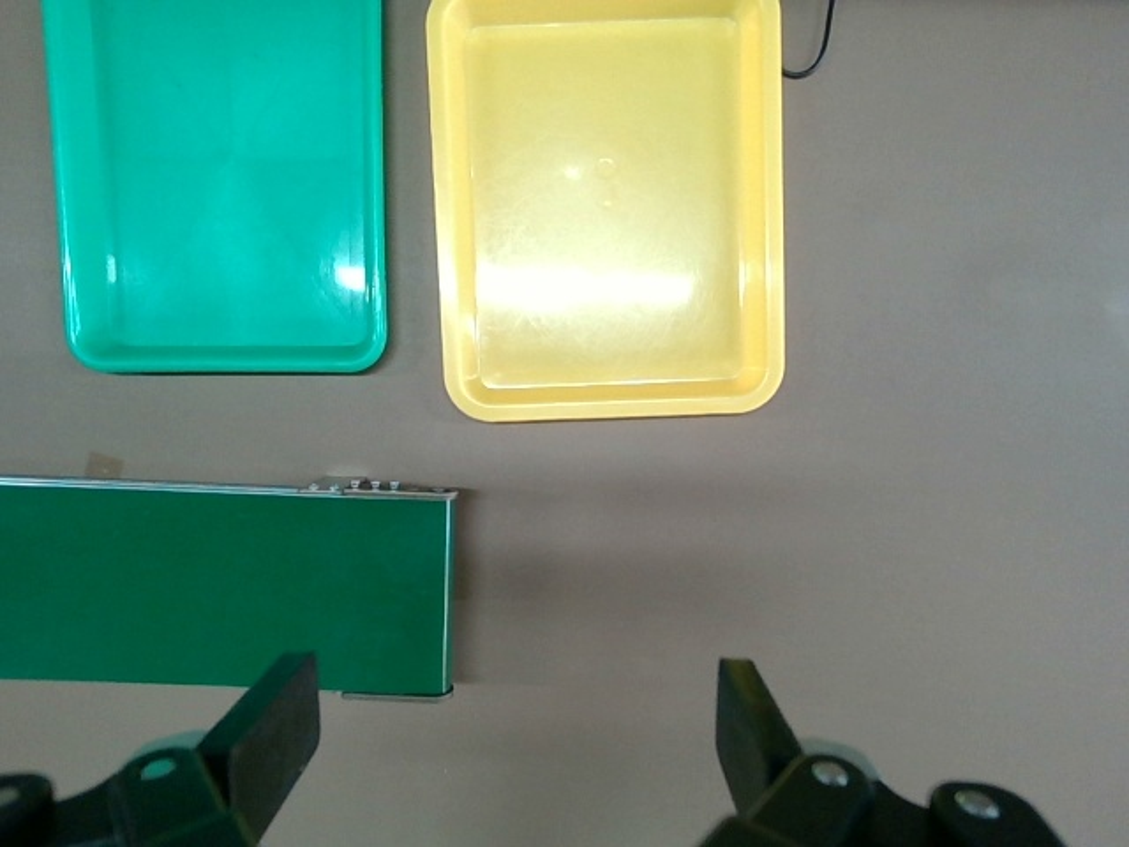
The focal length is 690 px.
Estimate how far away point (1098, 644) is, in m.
0.575
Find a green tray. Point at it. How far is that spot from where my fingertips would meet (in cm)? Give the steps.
Where the fingertips would meet: pixel (523, 674), depth ≈ 16.4 cm
Green tray: pixel (217, 122), depth ≈ 53.7 cm
Forward = object depth − fingertip depth = 53.7 − 16.4 = 37.3 cm
Right of the fingertips ≈ -26.8 cm
Down from the fingertips ≈ -30.1 cm
Total distance = √(forward² + right² + down²) = √(37.3² + (-26.8)² + (-30.1)²) = 54.9 cm
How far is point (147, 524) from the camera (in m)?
0.500
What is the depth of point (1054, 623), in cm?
57.3
